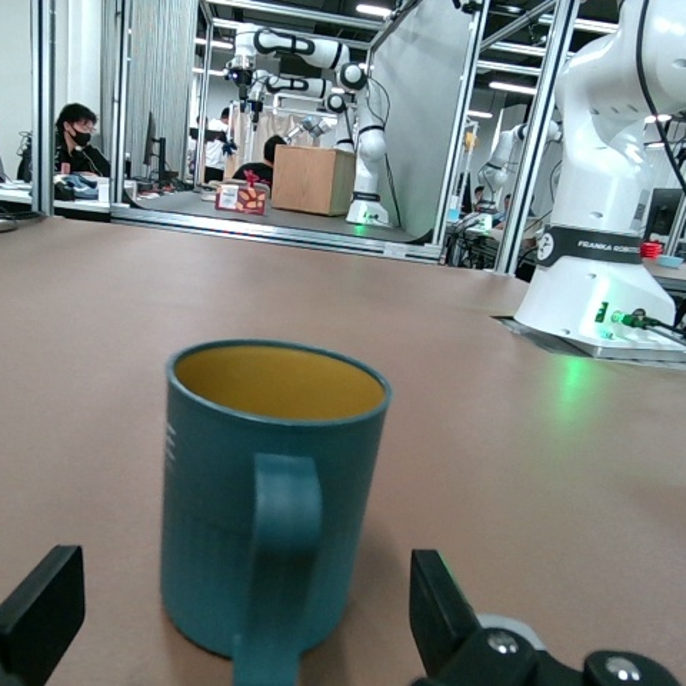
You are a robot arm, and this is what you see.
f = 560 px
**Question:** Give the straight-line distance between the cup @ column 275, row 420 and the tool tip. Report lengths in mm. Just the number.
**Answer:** 42

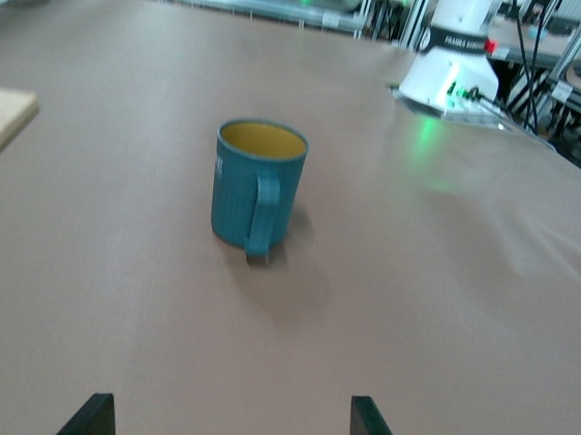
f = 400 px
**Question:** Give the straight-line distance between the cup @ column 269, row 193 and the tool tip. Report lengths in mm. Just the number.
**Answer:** 190

